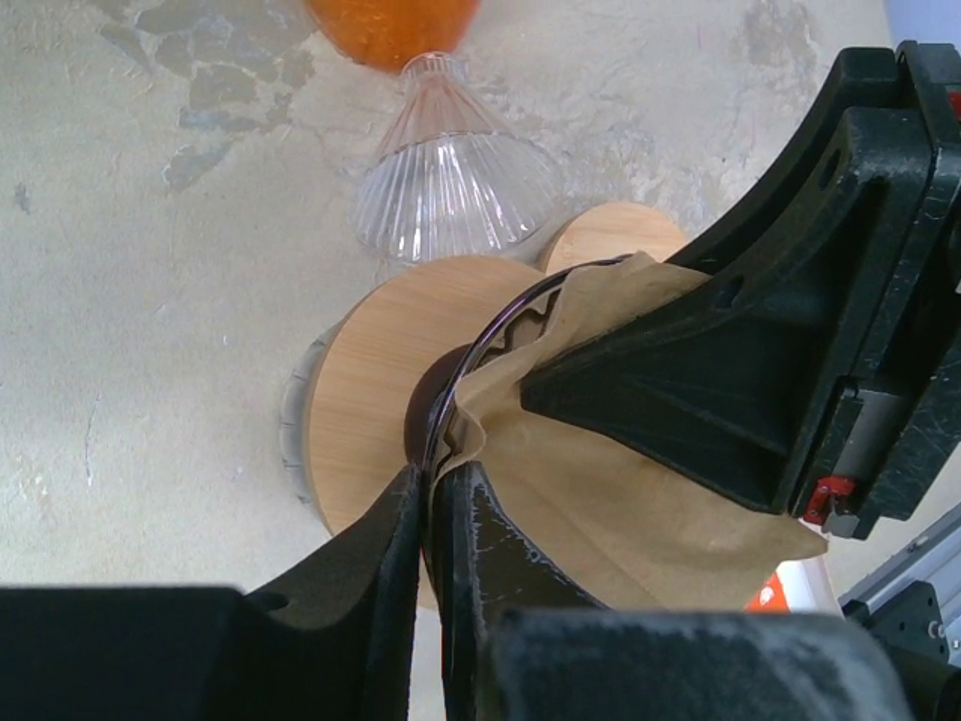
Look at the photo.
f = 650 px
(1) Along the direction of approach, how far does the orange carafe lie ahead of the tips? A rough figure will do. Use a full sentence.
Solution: The orange carafe lies ahead of the gripper tips, along the gripper axis, by 23cm.
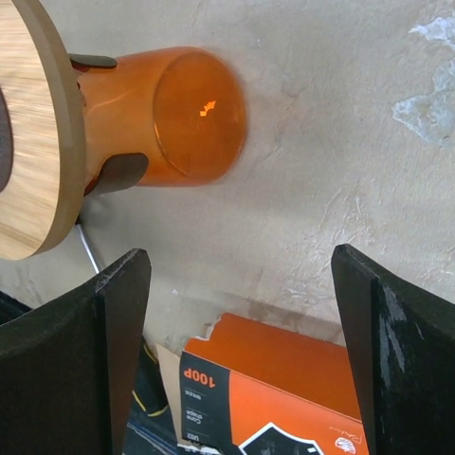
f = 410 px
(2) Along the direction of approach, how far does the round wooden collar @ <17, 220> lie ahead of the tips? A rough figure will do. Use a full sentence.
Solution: The round wooden collar @ <17, 220> lies ahead of the gripper tips, along the gripper axis, by 4cm.
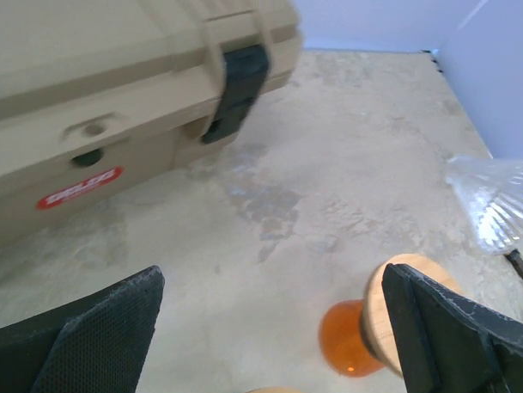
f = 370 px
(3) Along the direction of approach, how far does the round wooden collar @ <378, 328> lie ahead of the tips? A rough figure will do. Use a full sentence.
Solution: The round wooden collar @ <378, 328> lies ahead of the gripper tips, along the gripper axis, by 5cm.
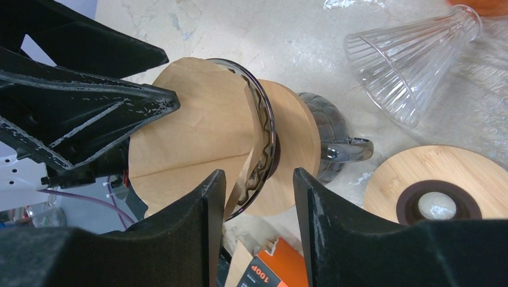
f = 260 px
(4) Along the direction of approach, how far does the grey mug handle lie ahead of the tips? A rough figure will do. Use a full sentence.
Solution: The grey mug handle lies ahead of the gripper tips, along the gripper axis, by 6cm.
